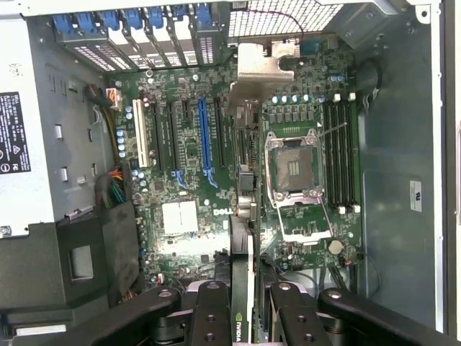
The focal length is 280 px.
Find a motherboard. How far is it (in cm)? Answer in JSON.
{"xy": [181, 217], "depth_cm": 37.6}
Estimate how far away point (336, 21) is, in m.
0.306
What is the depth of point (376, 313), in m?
0.086
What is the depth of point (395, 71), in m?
0.291
